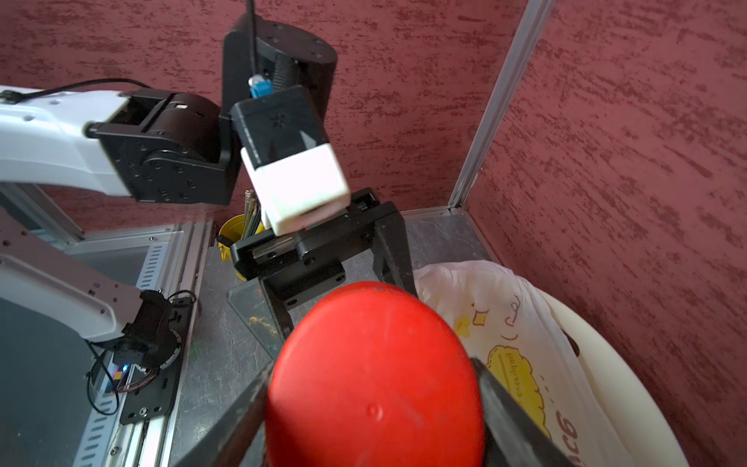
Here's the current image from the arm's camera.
Q1. Do you know how far the fingertips are from the lid at (372, 384)? Give it in inches.
A1. Distance from the claw tips to the lid at (372, 384) is estimated at 1 in.

